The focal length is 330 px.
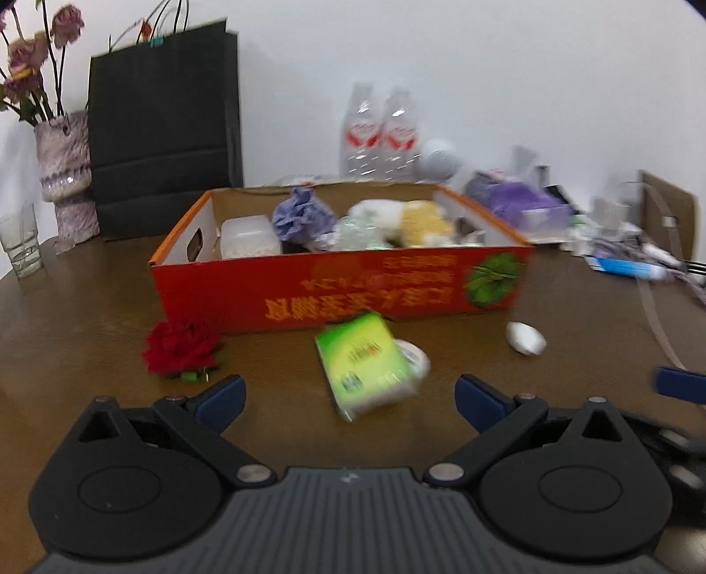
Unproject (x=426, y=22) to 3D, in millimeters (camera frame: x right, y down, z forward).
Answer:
(135, -496, 432)

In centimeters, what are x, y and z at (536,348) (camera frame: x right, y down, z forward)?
(15.5, 4.4, 24.2)

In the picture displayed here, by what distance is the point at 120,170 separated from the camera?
39.2 centimetres

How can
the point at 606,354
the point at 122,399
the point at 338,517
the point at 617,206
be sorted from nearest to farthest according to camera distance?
the point at 338,517 < the point at 122,399 < the point at 606,354 < the point at 617,206

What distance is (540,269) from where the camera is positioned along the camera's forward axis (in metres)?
0.390

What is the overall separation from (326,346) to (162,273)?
133mm

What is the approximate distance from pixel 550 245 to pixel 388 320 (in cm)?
36.5

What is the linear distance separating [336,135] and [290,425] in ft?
1.650

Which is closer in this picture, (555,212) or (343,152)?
(555,212)

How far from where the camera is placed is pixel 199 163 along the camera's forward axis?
0.414 metres

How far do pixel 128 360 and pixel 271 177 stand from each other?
432mm

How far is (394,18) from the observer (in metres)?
0.425

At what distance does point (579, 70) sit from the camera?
1.601 feet

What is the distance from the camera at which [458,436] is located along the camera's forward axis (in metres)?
0.183

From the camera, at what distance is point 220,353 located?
240 millimetres

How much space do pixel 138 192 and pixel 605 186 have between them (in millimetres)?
1058

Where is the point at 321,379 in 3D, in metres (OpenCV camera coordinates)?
(-0.021, 0.058, 0.224)

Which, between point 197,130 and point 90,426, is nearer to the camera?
point 90,426

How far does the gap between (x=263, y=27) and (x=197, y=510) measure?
62.3 centimetres

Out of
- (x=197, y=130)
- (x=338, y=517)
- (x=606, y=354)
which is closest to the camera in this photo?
(x=338, y=517)

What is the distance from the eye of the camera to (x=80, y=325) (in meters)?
0.253

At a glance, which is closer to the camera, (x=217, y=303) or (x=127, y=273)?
(x=217, y=303)

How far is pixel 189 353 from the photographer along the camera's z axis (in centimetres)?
20.4
